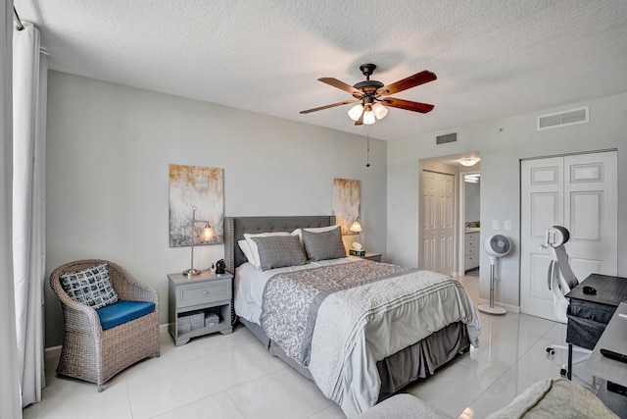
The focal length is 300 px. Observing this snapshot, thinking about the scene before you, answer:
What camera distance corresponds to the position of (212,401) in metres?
2.18

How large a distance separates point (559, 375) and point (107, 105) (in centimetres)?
486

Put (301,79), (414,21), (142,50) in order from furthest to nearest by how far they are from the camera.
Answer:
(301,79) → (142,50) → (414,21)

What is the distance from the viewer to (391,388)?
2.12 meters

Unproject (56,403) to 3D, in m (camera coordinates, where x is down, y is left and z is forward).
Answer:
(1.39, 1.84, 2.14)

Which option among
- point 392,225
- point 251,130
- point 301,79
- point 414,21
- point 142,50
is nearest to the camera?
point 414,21

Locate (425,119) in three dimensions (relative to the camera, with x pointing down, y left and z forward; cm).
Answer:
(-127, -158, 422)

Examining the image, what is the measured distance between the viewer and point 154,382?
2420mm

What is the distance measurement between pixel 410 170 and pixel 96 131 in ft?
14.8

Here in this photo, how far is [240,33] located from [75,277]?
242 cm

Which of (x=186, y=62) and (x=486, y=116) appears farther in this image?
(x=486, y=116)

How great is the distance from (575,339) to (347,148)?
3639 mm

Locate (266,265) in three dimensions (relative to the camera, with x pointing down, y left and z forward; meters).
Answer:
(0.62, 0.52, 3.32)

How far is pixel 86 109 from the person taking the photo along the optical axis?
2949 mm

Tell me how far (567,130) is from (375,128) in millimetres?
2401

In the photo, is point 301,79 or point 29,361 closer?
point 29,361

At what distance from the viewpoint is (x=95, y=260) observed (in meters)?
2.87

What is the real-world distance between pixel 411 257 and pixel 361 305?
3464 mm

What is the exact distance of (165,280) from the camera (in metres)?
3.38

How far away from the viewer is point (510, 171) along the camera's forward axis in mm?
4086

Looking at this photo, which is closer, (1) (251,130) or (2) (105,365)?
(2) (105,365)

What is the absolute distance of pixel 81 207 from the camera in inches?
115

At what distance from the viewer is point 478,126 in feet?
14.4
